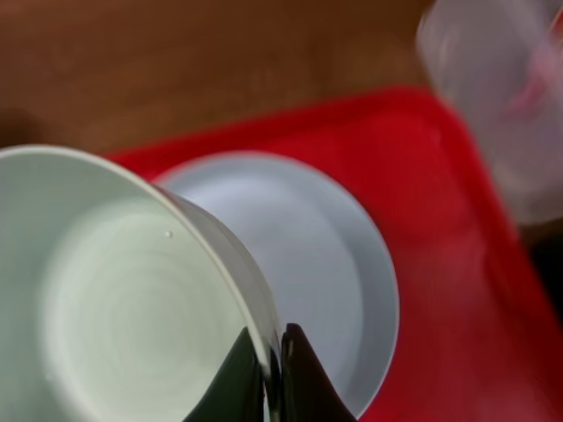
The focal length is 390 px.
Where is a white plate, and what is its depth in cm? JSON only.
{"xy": [304, 229], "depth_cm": 25.8}
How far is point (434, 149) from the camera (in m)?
0.288
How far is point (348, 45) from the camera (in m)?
0.312
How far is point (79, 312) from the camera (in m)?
0.126
